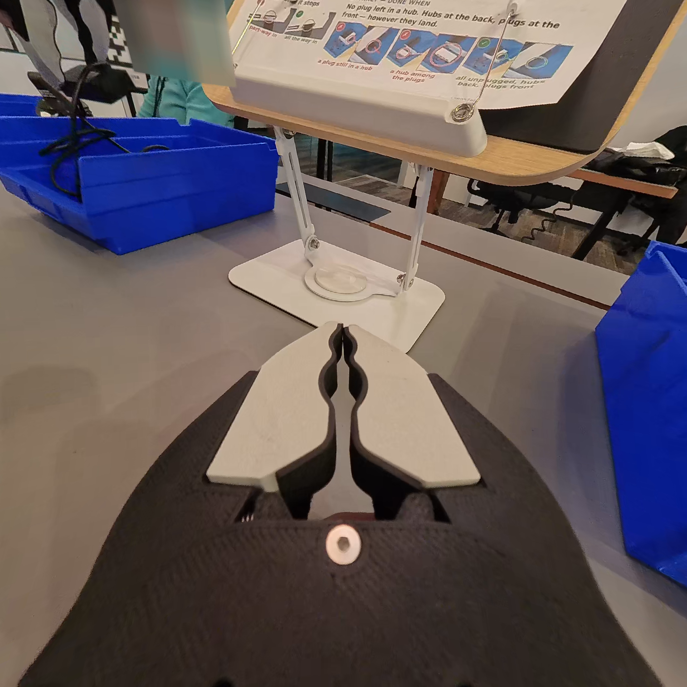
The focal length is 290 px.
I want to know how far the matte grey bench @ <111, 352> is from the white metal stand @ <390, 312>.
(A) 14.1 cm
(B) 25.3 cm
B
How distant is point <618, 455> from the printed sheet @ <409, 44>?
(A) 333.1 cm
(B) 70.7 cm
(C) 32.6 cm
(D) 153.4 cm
C
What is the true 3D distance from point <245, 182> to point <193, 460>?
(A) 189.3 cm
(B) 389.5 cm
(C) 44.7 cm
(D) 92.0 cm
C
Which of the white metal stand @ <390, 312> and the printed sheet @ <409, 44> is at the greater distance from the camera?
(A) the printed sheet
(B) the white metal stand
B
